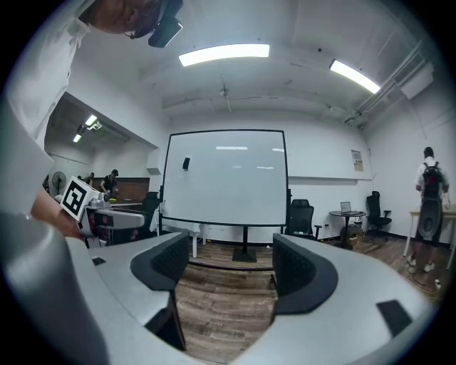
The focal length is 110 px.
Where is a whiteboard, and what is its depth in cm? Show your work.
Pixel: (226, 178)
Edges: (224, 224), (226, 130)
Size in the image = sqrt((226 - 224)^2 + (224 - 130)^2) = 94 px
Real size: about 90.6 cm
Depth = focal length * real size / size in the image = 110 * 90.6 / 94 = 106.0 cm
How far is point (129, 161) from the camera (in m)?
2.77
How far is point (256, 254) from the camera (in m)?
1.81
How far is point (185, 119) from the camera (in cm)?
265.1
